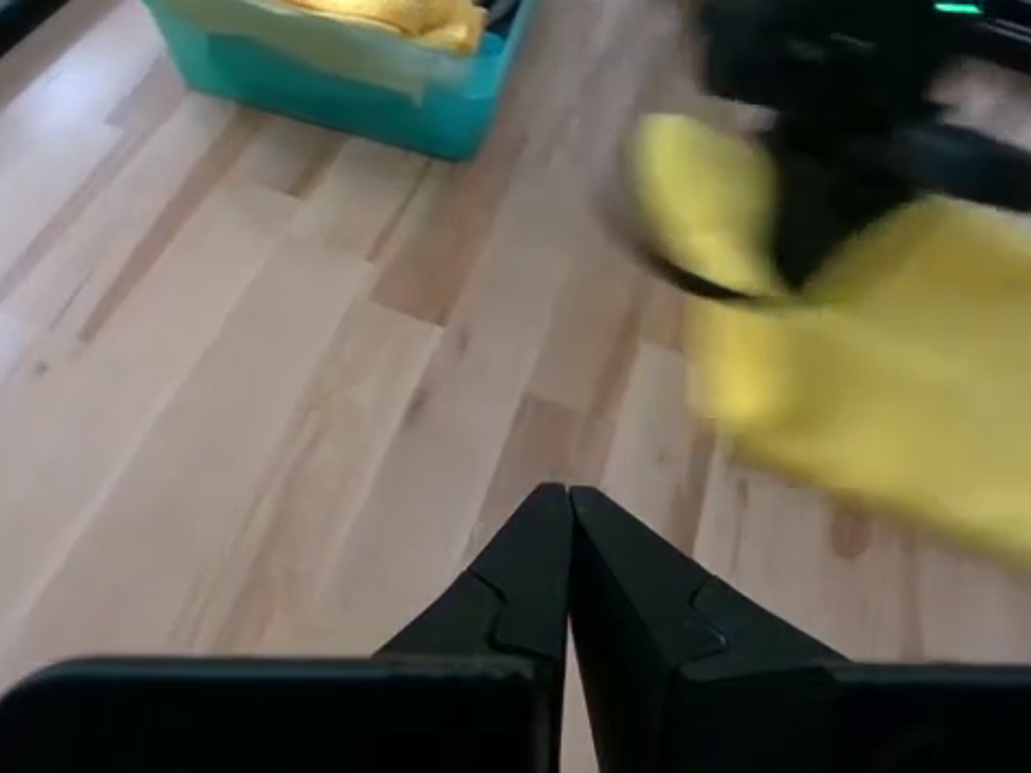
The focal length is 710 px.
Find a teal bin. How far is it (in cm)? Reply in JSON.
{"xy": [425, 112], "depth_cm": 35.7}
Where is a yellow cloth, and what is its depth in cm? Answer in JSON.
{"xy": [912, 388], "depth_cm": 34.6}
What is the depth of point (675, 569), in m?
0.08
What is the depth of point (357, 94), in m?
0.36
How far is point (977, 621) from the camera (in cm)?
29.3
